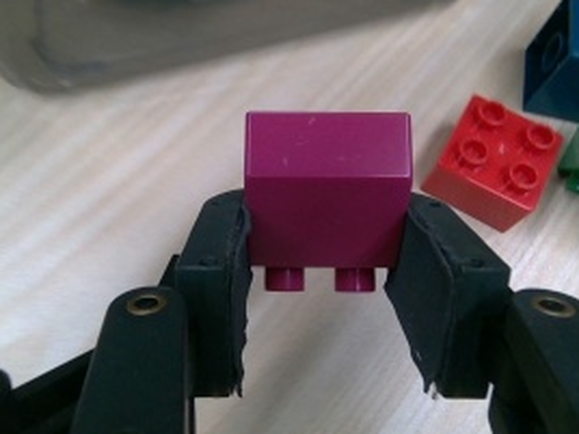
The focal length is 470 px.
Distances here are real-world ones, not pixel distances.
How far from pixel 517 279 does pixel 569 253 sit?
2.1 centimetres

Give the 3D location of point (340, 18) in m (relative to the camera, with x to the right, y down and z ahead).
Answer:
(0.020, -0.078, 0.181)

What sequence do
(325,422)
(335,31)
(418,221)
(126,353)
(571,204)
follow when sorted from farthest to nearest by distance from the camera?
(335,31)
(571,204)
(325,422)
(418,221)
(126,353)

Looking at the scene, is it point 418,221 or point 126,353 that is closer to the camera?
point 126,353

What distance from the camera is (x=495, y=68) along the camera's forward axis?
0.606 feet

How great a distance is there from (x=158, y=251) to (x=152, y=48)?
0.072 metres

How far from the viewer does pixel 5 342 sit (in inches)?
5.51

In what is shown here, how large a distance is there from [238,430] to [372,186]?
84 mm

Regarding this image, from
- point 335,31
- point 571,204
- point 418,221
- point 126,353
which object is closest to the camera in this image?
point 126,353

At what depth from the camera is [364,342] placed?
14.4 cm

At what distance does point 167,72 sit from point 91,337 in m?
0.100

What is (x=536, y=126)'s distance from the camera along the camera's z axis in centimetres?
14.8

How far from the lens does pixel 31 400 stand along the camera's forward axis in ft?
0.204

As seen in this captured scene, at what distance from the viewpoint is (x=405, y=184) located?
0.301 ft

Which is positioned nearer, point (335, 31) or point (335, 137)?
point (335, 137)

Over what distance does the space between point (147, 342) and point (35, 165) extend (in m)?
0.127

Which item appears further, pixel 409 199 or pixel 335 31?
pixel 335 31

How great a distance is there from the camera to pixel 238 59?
182 millimetres

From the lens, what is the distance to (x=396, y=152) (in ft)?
0.302

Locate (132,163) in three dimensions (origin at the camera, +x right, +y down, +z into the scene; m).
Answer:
(-0.055, -0.019, 0.164)

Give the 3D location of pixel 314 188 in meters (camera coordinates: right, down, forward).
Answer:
(0.005, -0.006, 0.092)

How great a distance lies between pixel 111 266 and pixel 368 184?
0.095m

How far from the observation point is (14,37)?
0.139 metres
